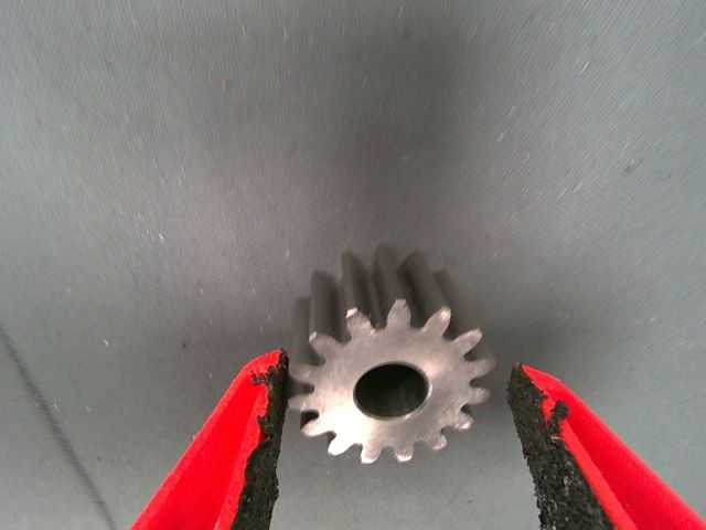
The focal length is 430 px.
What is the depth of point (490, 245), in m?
0.100
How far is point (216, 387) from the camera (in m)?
0.112
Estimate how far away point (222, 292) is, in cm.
9.9
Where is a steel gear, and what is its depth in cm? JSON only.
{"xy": [410, 345], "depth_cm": 8.0}
